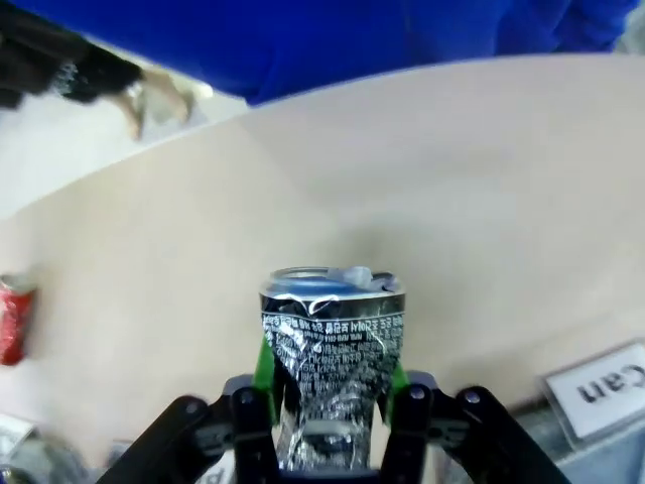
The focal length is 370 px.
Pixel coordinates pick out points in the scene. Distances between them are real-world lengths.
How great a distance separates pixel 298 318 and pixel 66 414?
43.7 centimetres

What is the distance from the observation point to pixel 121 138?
1.324 meters

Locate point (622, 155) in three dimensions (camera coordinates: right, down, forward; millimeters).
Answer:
(266, -81, 235)

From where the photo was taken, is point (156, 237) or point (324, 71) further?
point (156, 237)

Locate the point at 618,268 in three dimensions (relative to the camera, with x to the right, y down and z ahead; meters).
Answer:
(0.257, 0.019, 0.240)

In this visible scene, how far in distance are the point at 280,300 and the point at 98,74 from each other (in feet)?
3.689

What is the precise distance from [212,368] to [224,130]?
0.689 ft

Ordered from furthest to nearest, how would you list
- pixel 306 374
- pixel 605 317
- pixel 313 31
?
pixel 605 317
pixel 313 31
pixel 306 374

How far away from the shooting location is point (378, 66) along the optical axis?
0.265 meters

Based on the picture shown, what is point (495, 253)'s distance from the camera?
0.855ft

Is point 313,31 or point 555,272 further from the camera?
point 555,272

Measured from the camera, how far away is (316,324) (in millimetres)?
112

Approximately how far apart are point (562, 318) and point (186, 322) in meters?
0.326

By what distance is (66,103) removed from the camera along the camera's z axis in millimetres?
1383

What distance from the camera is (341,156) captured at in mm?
278

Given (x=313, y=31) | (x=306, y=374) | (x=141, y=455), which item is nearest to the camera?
(x=141, y=455)

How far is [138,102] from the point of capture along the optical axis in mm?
1236

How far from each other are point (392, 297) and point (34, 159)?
206.8cm

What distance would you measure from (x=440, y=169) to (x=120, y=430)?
42.0 cm

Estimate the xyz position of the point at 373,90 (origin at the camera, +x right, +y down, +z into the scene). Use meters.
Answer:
(0.041, -0.127, 0.272)

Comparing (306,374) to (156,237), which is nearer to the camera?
(306,374)

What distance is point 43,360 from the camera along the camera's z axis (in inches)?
13.60

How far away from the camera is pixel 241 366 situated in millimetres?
299
